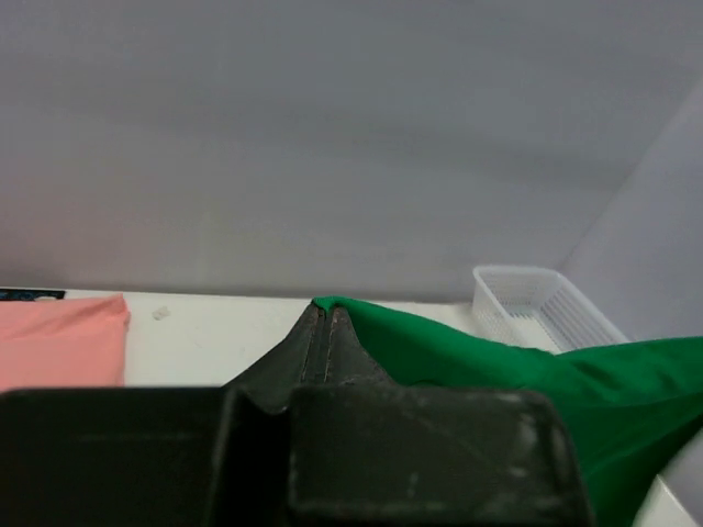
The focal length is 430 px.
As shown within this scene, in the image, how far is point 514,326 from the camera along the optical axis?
0.817 meters

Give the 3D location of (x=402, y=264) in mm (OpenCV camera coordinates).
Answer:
(122, -8, 890)

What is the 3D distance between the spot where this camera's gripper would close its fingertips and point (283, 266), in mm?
676

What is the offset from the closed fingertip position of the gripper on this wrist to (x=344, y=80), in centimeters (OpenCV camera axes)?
(0.7, -28.8, 47.3)

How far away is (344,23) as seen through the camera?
0.574 metres

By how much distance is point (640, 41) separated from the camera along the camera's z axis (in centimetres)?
69.3

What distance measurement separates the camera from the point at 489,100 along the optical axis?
27.49 inches

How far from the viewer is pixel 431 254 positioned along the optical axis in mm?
891

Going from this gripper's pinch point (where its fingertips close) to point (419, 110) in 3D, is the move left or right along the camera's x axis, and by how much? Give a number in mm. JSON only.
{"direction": "right", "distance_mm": 125}

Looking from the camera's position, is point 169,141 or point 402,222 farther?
point 402,222

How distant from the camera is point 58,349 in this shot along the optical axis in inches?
23.56

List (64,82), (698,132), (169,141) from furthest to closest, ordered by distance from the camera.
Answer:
1. (698,132)
2. (169,141)
3. (64,82)

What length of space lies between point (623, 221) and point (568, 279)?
0.176m

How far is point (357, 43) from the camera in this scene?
0.594 m

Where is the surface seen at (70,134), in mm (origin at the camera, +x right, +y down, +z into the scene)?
(-370, -181, 580)

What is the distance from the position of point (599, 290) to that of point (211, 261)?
0.815 meters

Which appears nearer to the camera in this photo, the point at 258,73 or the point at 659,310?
the point at 258,73

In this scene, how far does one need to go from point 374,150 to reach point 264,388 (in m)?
0.668

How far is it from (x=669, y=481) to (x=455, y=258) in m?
0.558

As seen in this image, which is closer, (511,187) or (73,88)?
(73,88)

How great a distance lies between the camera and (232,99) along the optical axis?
60.2 centimetres

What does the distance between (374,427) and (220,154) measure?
2.200ft

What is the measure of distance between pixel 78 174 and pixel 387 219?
19.79 inches

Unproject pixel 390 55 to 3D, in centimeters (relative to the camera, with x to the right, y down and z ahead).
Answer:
(6.8, -30.5, 61.5)

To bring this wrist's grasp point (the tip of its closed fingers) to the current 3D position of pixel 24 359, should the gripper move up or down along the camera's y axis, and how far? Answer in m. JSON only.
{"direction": "down", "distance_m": 0.107}

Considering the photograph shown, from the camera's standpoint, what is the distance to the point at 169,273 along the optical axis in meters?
0.766

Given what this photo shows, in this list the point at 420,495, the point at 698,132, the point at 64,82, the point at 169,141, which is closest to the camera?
the point at 420,495
